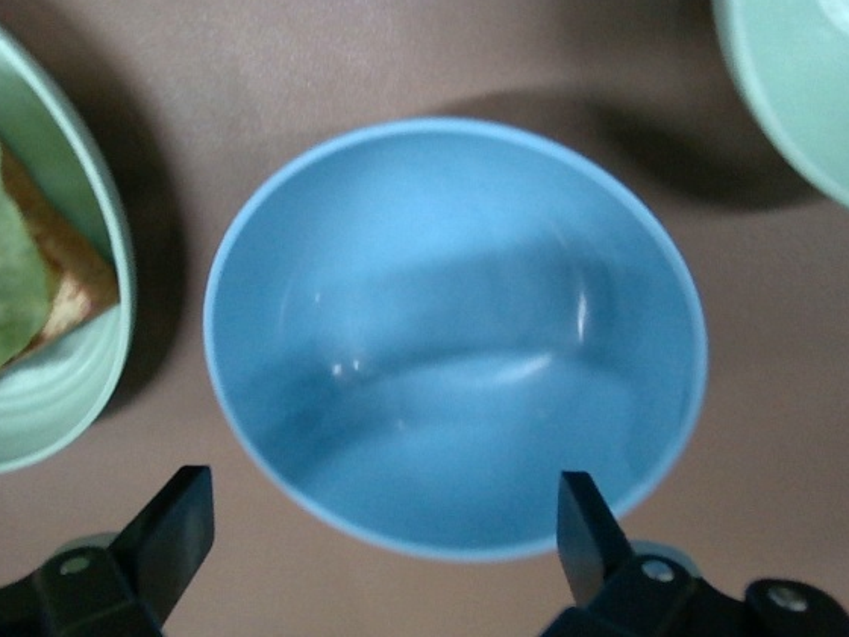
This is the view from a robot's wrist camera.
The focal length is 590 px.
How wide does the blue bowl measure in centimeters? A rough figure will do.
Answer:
13 centimetres
